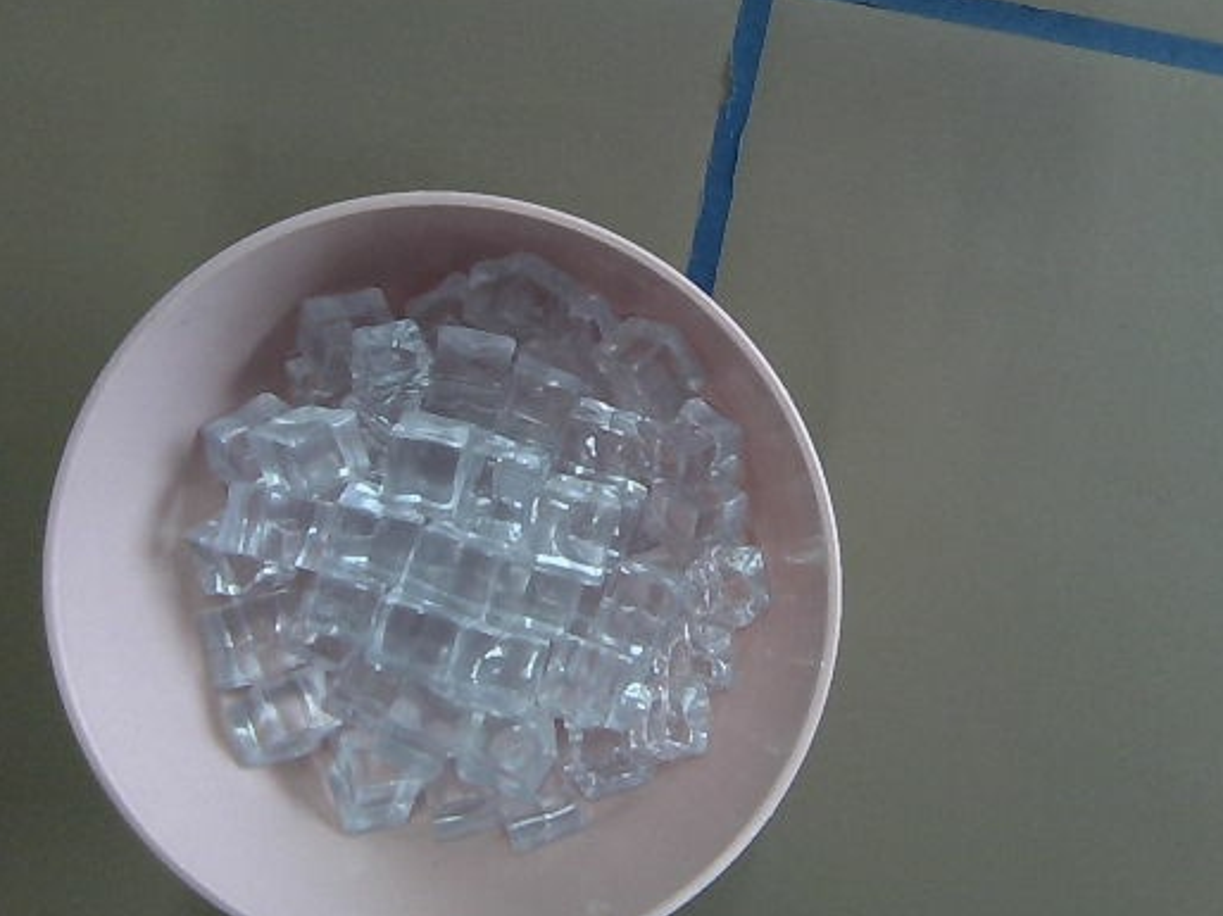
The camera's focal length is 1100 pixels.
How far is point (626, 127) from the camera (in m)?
0.367
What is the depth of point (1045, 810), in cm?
37.7
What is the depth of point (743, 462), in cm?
32.9
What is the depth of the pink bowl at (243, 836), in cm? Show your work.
Real size ≈ 20.1 cm
Edges: (46, 565), (838, 565)
Size in the image = 838 − 46 = 792 px
Depth = focal length × real size ÷ size in the image = 1100 × 20.1 ÷ 792 = 27.9 cm
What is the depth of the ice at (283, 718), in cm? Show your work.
Real size ≈ 2.8 cm
Edges: (229, 735), (322, 706)
Size in the image = √((322 − 229)² + (735 − 706)²) = 97 px
Depth = focal length × real size ÷ size in the image = 1100 × 2.8 ÷ 97 = 31.8 cm
